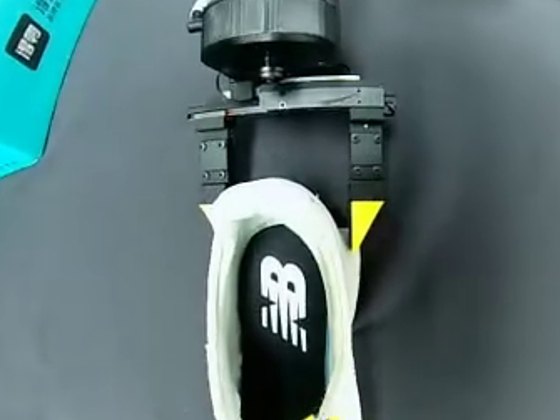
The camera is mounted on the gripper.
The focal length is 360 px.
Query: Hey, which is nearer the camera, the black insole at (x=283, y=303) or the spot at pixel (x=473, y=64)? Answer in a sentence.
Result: It's the black insole at (x=283, y=303).
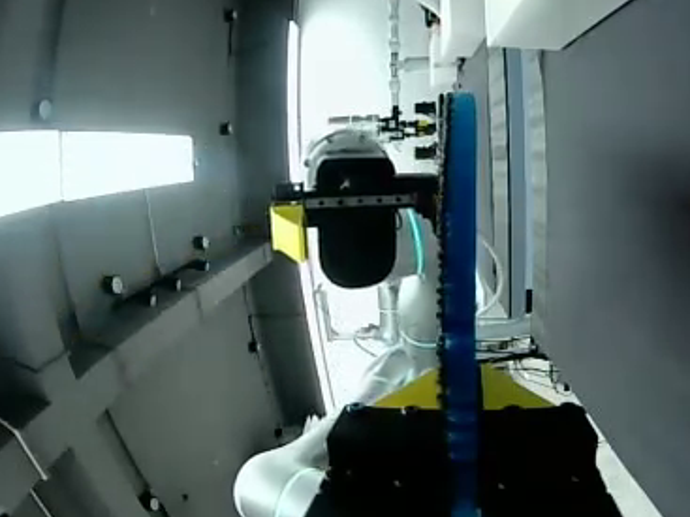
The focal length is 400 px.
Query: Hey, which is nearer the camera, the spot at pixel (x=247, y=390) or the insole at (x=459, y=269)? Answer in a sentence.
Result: It's the insole at (x=459, y=269).
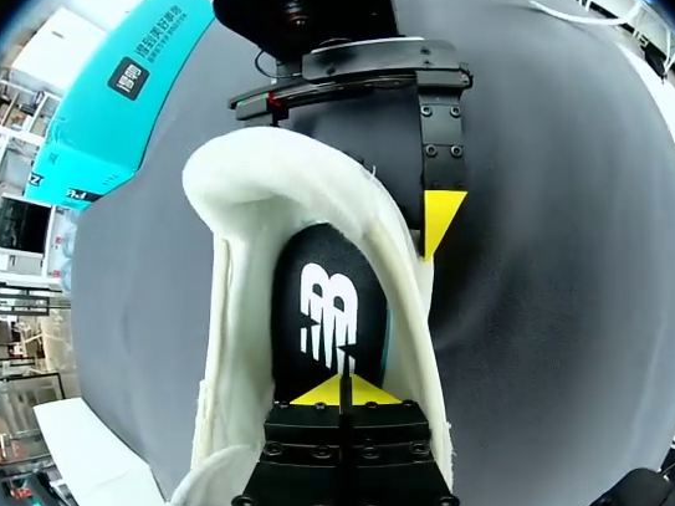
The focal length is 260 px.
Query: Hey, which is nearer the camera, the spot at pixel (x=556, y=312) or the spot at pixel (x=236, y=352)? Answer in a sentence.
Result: It's the spot at pixel (x=236, y=352).
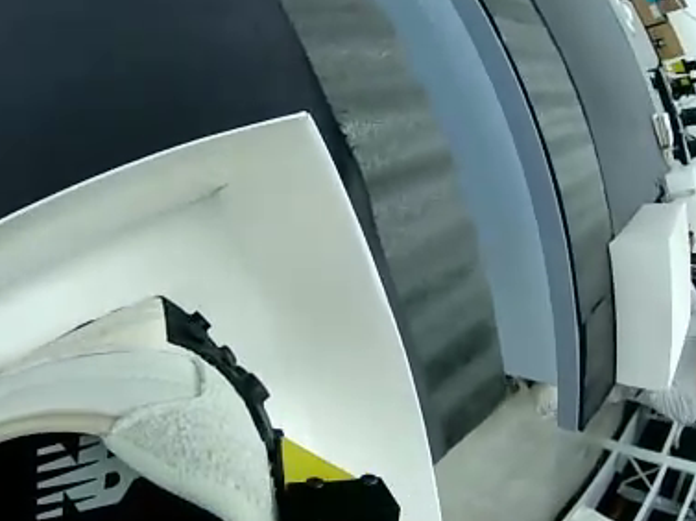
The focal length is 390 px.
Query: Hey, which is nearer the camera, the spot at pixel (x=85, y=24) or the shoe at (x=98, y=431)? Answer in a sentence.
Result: It's the shoe at (x=98, y=431).
